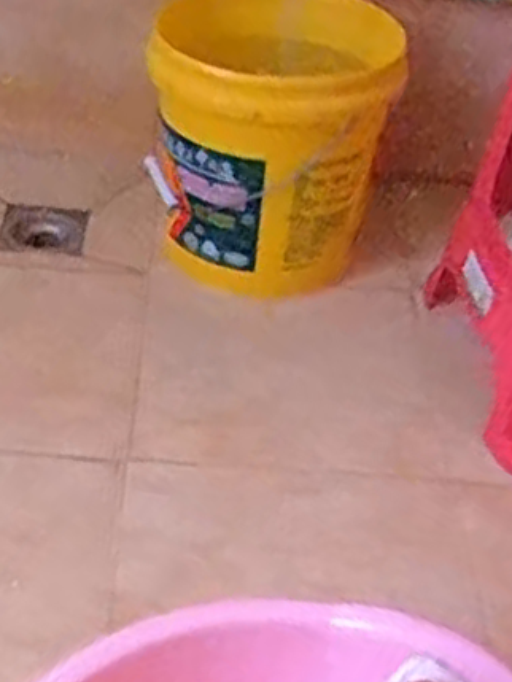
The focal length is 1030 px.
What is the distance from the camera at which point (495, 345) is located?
1.006m

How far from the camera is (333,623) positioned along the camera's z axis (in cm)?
61.6

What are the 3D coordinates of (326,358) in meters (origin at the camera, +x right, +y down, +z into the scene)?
(0.075, 0.020, 1.114)

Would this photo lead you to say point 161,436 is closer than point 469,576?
No

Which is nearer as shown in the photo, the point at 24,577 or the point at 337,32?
the point at 24,577

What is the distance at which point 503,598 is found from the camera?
857mm

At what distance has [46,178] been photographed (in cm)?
141.0

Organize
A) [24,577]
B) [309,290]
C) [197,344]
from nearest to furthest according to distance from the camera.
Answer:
[24,577], [197,344], [309,290]

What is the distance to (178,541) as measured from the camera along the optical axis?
862 mm

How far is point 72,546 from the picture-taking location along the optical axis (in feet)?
2.766

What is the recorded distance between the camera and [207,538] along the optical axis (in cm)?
86.4

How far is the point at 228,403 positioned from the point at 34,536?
255 mm

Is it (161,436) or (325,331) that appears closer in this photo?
(161,436)

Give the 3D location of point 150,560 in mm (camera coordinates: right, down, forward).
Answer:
(-87, 181, 839)

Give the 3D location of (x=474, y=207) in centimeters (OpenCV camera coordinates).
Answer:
(23.0, -14.0, 111.1)

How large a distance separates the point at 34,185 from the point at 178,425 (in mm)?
556

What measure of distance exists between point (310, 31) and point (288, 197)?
0.256m

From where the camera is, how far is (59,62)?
1.345 meters

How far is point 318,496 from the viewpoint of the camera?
0.907 metres

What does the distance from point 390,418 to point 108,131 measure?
599 mm

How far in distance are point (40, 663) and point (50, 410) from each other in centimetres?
33.7

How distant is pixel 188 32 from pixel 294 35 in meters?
0.143

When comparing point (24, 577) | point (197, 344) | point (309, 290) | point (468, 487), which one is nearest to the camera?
point (24, 577)
